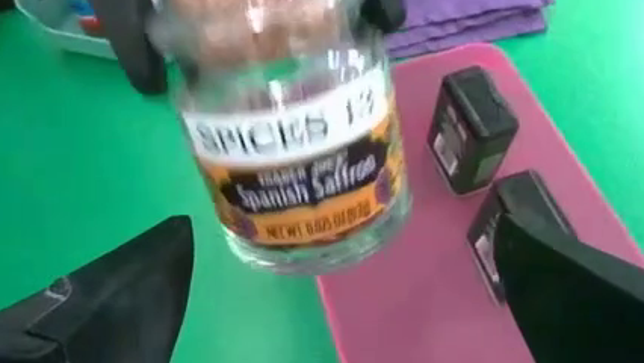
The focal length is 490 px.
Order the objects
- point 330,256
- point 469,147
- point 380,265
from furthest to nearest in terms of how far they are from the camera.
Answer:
point 380,265, point 469,147, point 330,256

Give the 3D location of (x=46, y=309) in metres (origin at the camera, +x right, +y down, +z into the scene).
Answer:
(-0.036, 0.017, 0.065)

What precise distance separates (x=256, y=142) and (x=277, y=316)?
0.290 meters

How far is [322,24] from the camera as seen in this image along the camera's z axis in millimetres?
73

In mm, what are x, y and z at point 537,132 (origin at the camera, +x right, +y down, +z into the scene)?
(150, -34, 345)

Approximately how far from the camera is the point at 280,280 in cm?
36.1

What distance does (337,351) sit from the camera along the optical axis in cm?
33.4

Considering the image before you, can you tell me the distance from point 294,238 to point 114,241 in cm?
33.3

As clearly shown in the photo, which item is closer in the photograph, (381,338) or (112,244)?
(381,338)

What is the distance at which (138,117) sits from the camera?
43.7 cm

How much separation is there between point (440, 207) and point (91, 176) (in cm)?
28.7

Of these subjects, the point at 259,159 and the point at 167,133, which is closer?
the point at 259,159

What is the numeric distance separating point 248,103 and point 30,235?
38.4cm

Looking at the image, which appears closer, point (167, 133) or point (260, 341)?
point (260, 341)

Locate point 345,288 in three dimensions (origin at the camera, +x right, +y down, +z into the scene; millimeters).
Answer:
(16, 75, 355)

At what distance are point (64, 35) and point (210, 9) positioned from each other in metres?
0.441

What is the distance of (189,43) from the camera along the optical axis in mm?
73

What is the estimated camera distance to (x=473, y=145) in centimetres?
32.6

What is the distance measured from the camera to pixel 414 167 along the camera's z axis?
1.317 feet

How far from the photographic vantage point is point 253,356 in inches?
13.26

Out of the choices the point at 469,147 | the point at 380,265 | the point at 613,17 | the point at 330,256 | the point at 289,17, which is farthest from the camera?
the point at 613,17

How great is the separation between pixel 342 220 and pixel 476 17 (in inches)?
17.30

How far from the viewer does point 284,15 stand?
70 millimetres
